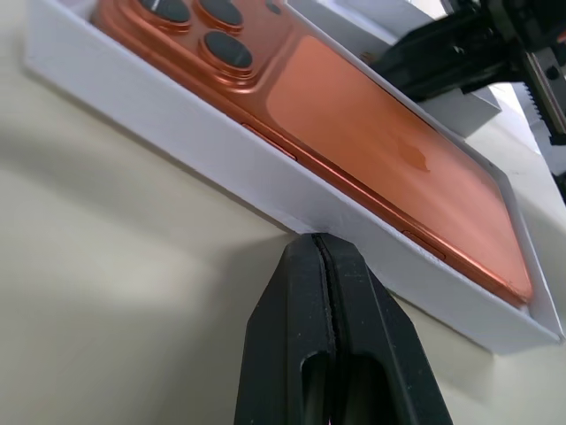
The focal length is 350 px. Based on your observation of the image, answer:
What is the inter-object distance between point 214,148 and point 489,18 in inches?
5.52

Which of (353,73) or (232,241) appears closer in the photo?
(232,241)

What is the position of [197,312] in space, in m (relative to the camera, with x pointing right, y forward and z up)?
(-0.020, 0.080, -0.022)

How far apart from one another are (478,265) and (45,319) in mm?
111

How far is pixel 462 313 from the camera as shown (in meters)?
0.106

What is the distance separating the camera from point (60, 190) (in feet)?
0.253

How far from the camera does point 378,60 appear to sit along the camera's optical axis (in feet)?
0.577

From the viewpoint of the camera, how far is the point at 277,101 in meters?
0.094

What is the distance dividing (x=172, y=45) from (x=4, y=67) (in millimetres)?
41

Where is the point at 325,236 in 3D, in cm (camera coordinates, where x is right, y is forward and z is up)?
(1.0, 8.5, -0.5)

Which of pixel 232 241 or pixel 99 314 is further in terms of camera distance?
pixel 232 241

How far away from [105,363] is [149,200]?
1.48 inches

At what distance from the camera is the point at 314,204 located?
90 mm

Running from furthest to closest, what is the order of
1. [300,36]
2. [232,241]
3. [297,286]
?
[300,36]
[232,241]
[297,286]

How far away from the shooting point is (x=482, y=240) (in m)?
0.117

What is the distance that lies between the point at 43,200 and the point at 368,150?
0.086 metres

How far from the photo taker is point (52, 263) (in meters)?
0.071

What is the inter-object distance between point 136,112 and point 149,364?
58 millimetres

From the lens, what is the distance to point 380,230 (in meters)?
0.091

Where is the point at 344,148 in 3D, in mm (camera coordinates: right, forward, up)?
(17, 100, 19)

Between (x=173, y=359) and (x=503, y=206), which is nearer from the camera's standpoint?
(x=173, y=359)

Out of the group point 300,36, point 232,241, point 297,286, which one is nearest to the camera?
point 297,286

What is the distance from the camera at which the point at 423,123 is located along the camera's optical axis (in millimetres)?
151
